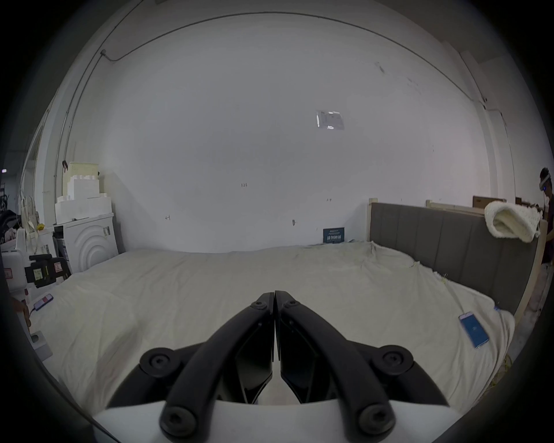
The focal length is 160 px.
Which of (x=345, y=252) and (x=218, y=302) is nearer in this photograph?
(x=218, y=302)

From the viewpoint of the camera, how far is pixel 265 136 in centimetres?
106.2

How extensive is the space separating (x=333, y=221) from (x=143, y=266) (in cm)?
133.4

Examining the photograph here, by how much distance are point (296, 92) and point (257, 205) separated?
946 mm

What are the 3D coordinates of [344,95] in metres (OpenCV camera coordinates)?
(0.565, -1.056, 1.030)

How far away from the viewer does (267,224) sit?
1154 mm

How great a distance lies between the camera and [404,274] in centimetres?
55.2

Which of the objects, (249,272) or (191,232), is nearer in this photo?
(249,272)

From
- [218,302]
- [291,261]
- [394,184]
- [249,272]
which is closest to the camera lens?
[218,302]

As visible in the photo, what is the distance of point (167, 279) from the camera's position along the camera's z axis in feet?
2.14

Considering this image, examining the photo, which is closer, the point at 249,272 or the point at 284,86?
the point at 249,272

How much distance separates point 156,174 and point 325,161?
4.314 feet

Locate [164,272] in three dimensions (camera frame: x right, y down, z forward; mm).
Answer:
(-612, 272, 726)

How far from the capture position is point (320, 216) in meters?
1.17

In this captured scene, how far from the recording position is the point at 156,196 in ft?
3.50

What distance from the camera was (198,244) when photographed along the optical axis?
3.745ft

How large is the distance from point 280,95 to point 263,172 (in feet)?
2.11

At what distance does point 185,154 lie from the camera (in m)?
1.03

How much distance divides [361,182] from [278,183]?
651 millimetres

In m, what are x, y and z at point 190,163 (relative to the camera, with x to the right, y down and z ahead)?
(-0.639, -0.425, 1.050)

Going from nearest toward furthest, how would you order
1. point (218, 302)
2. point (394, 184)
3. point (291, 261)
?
point (218, 302)
point (291, 261)
point (394, 184)

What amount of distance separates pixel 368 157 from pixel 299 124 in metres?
0.60

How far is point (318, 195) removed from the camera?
1.15 m
